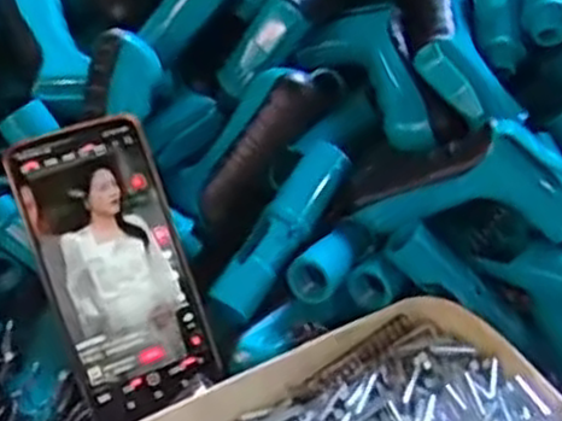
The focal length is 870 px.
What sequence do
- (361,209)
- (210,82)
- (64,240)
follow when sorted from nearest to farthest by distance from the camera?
(64,240), (361,209), (210,82)

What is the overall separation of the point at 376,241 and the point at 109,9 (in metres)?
0.251

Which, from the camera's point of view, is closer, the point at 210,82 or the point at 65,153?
the point at 65,153

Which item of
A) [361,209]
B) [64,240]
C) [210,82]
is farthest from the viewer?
[210,82]

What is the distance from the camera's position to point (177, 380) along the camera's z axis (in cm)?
49.8

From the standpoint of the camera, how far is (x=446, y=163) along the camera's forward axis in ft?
1.664

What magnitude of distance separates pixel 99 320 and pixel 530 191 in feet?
0.833

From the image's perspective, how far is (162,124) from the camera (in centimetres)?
57.6

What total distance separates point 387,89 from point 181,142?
14.0 cm

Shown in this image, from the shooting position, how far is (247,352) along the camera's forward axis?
50.2 centimetres

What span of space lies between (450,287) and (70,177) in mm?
228

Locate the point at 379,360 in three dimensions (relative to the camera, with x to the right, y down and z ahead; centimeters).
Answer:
(5.8, 8.8, 51.2)

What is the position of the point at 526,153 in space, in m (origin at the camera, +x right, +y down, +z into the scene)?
(0.139, -0.032, 0.485)

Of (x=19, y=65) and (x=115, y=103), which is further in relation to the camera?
(x=19, y=65)

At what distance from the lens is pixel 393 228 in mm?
531

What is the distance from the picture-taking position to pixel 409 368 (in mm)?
499

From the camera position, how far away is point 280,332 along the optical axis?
0.500m

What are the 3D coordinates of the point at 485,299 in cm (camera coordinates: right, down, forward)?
(12.2, 5.3, 51.5)

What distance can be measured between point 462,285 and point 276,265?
0.111 m

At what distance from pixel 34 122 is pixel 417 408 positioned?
29.1cm

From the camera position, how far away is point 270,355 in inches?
19.63

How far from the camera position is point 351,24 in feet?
1.973

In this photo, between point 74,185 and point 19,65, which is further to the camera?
point 19,65
